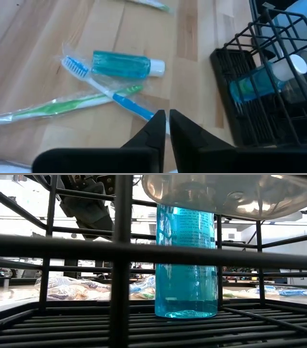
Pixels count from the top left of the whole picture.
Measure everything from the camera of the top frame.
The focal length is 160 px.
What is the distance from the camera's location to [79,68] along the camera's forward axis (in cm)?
16.1

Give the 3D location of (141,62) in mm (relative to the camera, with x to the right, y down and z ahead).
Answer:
(-17, -32, 197)

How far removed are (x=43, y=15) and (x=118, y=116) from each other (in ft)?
0.54

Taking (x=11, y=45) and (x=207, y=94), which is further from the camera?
(x=207, y=94)

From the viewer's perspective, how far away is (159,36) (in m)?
0.25

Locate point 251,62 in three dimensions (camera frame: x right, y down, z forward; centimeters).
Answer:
(17.0, -4.5, 27.1)

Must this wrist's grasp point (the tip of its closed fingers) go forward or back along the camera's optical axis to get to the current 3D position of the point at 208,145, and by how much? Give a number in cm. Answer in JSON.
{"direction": "back", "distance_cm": 5.0}

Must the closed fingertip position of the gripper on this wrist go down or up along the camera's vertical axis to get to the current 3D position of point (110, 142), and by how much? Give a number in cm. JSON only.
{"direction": "down", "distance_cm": 4.2}

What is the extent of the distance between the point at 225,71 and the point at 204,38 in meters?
0.07

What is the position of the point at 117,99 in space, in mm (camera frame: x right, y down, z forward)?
(-43, 13, 178)

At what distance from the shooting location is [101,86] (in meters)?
0.18

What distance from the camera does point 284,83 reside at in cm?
17.3

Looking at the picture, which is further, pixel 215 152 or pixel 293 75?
pixel 293 75

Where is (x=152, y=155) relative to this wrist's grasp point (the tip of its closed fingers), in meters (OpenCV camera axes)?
(-0.011, -0.004, -0.075)

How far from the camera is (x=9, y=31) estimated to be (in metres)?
0.18

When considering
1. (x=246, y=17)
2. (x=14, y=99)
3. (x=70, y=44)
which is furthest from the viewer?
(x=246, y=17)

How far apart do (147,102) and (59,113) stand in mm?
100

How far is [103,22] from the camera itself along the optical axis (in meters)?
0.23

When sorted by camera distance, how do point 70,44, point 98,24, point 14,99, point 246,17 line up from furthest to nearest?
point 246,17 → point 98,24 → point 70,44 → point 14,99

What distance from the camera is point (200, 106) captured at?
0.23m

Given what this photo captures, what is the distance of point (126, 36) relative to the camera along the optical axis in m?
0.23

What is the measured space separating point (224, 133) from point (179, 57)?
5.18 inches

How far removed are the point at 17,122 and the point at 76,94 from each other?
60 millimetres

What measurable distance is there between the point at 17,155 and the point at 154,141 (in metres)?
0.16

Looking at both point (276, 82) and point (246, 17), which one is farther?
point (246, 17)

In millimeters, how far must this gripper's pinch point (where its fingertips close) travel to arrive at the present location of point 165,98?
104

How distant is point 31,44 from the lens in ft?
0.60
